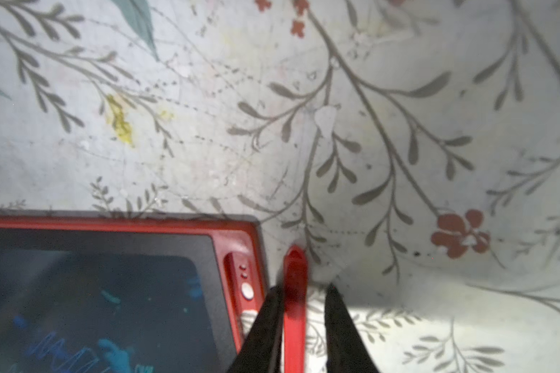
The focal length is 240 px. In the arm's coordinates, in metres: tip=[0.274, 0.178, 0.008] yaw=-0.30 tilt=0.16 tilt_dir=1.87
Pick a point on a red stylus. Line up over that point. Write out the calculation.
Red stylus: pixel (295, 280)
Going straight down, the gripper lands at: (307, 300)
Error right in the picture: about -0.005 m
Error up in the picture: about 0.011 m
Picture right, in the arm's axes = (cos(yaw), sin(yaw)) = (cos(-0.30), sin(-0.30)) = (0.955, -0.296)
Picture up, in the arm's axes = (-sin(yaw), cos(yaw)) = (0.296, 0.955)
Move = error right * picture right + error up * picture up = -0.005 * (0.955, -0.296) + 0.011 * (0.296, 0.955) = (-0.002, 0.012) m
Target = tip + move = (0.274, 0.178) + (-0.002, 0.012) = (0.272, 0.190) m
Distance to move = sqrt((-0.002)^2 + 0.012^2) = 0.012 m
Lined up before the move (within 0.02 m)? 0.012 < 0.02, so yes
